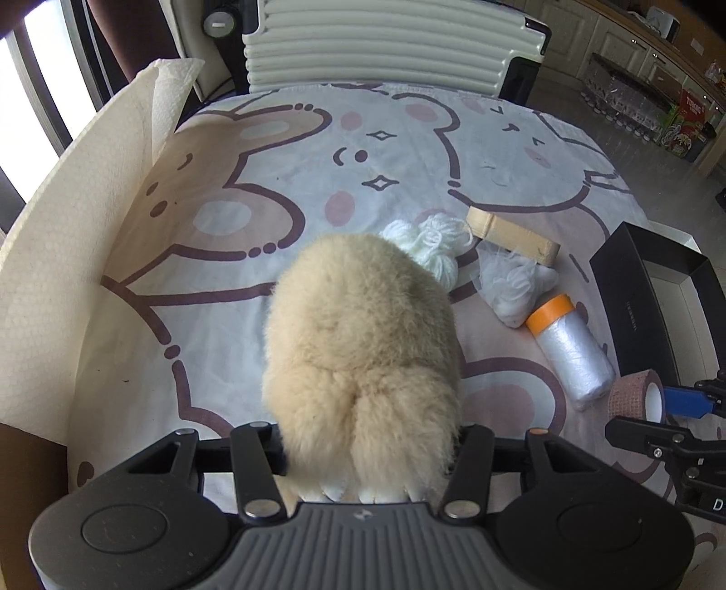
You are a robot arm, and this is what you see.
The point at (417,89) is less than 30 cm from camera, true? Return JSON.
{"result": false}
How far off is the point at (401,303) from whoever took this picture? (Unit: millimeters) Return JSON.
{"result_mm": 108}
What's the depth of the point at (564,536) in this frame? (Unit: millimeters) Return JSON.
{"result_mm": 46}
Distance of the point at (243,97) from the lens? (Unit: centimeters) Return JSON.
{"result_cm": 41.1}
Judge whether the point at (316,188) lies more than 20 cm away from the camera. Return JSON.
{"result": true}
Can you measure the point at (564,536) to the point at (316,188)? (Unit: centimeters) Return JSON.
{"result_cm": 34.3}
